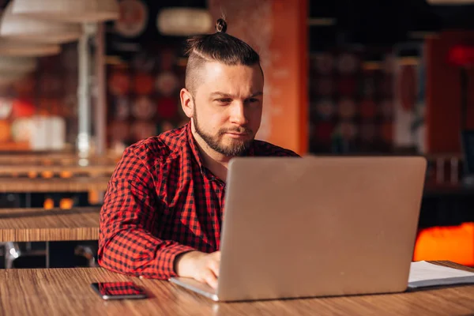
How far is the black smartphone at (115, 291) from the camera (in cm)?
166.1
